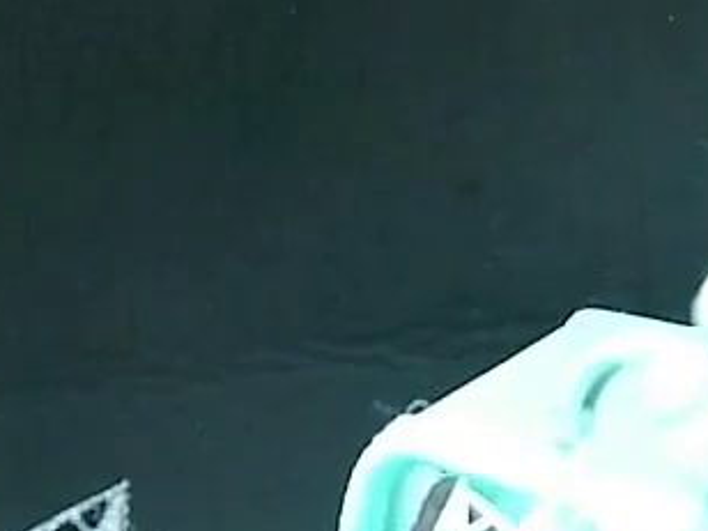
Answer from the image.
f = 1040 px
Question: Please report the distance between the lens and the spot at (x=626, y=173). Report lengths in millimetres. No need to be exact.
Answer: about 354 millimeters

Question: Give the depth of the spot at (x=33, y=470) relative to the camera. Report lengths in millimetres. No need to be exact.
Answer: about 405 millimeters

Question: What is the distance between the spot at (x=426, y=141) and the spot at (x=33, y=470), measured point to point? Report lengths in millimetres. No need to be exact.
Answer: about 201 millimeters

Question: Quick one: depth of the spot at (x=453, y=113)? Report lengths in millimetres. No need to be exact.
Answer: about 382 millimeters

Question: How far is the spot at (x=426, y=141) from where the picture was taken? Report lengths in millimetres. No need to be exact.
Answer: about 382 millimeters

Question: Quick one: depth of the spot at (x=288, y=435)? Report lengths in millimetres. No need to be exact.
Answer: about 370 millimeters

Question: Measure how far the spot at (x=24, y=493) and the spot at (x=288, y=435) are from each other. Report lengths in millimetres. No need to be exact.
Answer: about 120 millimeters

